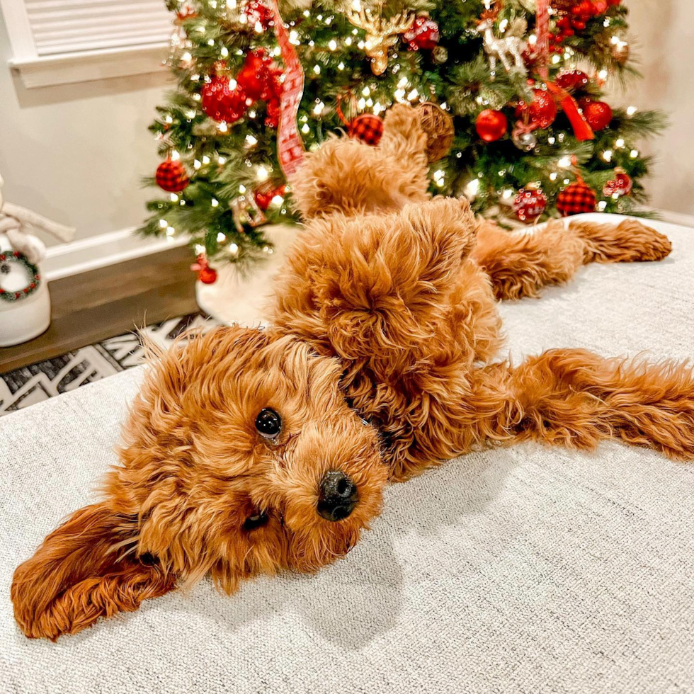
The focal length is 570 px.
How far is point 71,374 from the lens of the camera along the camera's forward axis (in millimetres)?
2264

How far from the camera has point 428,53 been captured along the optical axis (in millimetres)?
2123

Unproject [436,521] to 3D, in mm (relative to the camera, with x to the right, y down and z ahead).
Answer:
(125, 243, 795)

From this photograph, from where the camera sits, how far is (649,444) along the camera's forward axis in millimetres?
883

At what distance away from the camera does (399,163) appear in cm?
120

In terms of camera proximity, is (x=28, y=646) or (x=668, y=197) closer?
(x=28, y=646)

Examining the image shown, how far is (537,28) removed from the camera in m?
1.89

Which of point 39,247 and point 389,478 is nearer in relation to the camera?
point 389,478

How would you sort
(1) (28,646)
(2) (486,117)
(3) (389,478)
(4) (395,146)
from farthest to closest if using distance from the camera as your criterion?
(2) (486,117), (4) (395,146), (3) (389,478), (1) (28,646)

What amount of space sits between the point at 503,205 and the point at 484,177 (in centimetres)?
26

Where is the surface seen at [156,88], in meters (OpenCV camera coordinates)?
(-1.02, -1.39, 3.06)

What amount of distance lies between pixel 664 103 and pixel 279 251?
2083 mm

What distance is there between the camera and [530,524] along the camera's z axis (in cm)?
78

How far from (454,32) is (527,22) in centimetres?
37

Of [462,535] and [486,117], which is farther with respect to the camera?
[486,117]

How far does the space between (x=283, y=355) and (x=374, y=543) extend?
289mm

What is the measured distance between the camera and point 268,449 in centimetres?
75

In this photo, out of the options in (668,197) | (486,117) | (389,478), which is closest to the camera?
(389,478)

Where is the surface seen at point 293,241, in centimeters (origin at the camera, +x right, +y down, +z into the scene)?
(-9, -19, 100)

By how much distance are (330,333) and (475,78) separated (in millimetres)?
1538

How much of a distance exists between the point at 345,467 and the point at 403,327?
0.75ft

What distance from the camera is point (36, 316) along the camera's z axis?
2.47 metres

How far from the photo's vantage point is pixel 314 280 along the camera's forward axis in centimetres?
88
